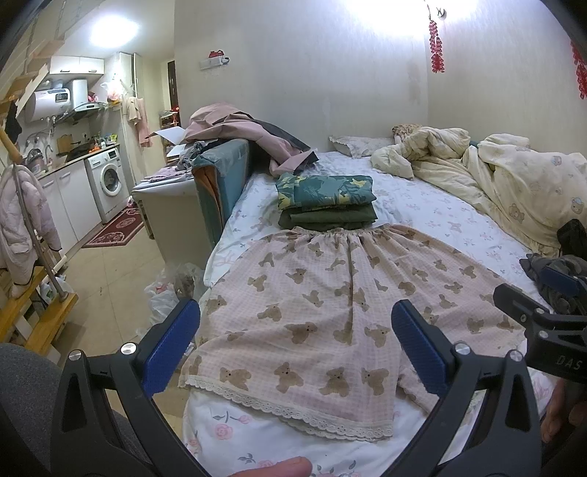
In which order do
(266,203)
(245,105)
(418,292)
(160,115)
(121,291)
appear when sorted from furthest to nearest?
1. (160,115)
2. (245,105)
3. (121,291)
4. (266,203)
5. (418,292)

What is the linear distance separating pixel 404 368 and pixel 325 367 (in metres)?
0.118

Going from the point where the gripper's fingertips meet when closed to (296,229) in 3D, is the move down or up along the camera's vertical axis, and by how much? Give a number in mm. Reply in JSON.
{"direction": "up", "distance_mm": 55}

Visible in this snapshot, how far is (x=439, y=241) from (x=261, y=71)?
167.2 cm

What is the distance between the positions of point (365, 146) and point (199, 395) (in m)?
1.588

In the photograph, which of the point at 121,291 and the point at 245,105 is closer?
the point at 121,291

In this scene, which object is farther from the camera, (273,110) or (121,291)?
(273,110)

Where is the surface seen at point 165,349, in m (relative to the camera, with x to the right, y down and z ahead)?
(-0.052, 0.045, 0.072)

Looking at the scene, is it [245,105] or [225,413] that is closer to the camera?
[225,413]

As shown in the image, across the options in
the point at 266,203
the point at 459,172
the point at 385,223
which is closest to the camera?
the point at 385,223

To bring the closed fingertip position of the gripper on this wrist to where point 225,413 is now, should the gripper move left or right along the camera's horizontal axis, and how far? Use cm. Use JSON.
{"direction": "left", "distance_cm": 8.1}

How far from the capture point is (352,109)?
157.2cm

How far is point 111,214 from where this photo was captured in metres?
2.055

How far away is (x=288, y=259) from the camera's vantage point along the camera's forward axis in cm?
49.1

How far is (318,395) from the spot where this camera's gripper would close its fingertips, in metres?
0.191

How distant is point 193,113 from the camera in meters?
1.487

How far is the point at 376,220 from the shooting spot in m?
0.646

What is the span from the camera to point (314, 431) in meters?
0.193

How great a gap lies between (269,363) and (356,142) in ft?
5.072

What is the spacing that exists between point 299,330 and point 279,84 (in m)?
1.730

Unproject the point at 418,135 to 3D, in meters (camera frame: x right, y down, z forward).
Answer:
(0.661, -0.541, 0.992)

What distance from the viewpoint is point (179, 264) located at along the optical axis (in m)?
0.945

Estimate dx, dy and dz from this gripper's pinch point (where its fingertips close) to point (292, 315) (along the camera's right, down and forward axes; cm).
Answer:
(-0.4, 9.3, 22.5)

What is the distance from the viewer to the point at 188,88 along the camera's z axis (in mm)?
1378

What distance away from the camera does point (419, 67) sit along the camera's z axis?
1350 mm

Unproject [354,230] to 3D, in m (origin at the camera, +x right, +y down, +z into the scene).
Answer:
(0.159, -0.015, 0.591)

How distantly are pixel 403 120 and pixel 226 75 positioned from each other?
1.500 m
